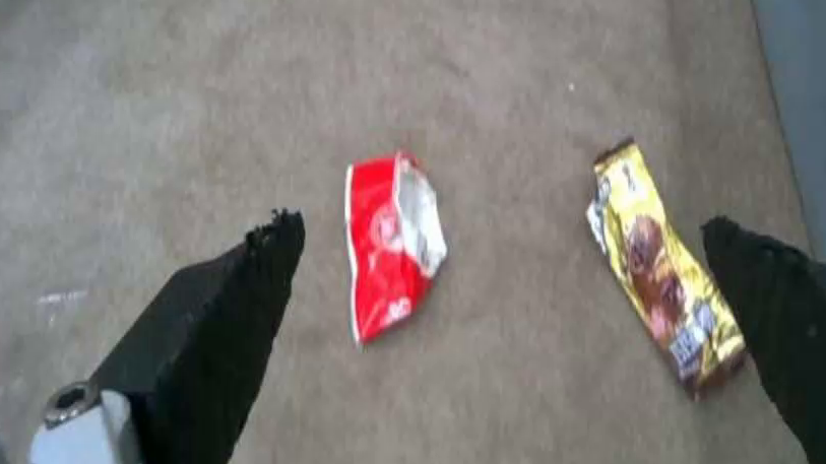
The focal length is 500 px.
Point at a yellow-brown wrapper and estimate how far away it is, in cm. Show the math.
Location: (669, 272)
Edge pixels: (622, 287), (689, 250)
Size in the image = √((689 - 622)² + (287 - 250)²) = 77 px
True size ≈ 7.3 cm
Depth = focal length · true size / size in the image = 500 · 7.3 / 77 = 47.4 cm
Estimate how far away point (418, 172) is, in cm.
53.3
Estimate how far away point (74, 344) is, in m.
0.48
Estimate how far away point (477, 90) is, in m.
0.63
